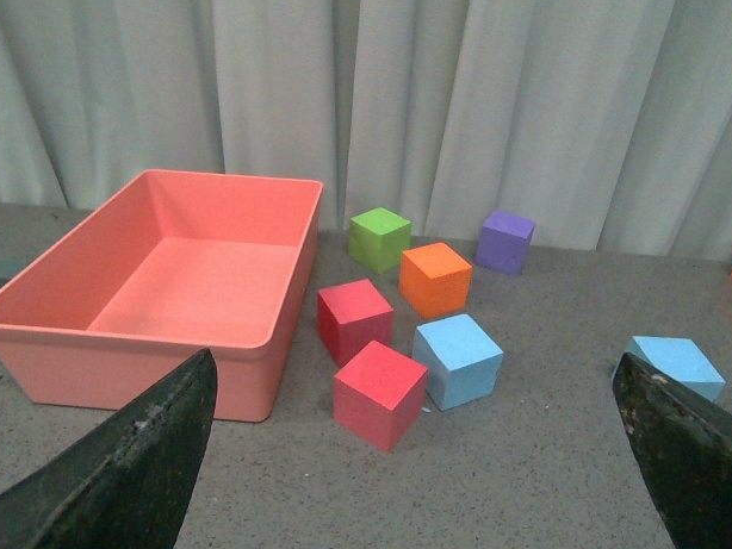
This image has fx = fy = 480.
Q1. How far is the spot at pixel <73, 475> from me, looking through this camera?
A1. 6.4 cm

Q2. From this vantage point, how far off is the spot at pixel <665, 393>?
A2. 8.4 cm

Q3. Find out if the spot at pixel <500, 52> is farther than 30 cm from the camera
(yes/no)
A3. yes

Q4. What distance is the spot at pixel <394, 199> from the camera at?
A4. 71.8 cm

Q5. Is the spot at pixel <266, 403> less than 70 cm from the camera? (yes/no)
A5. yes

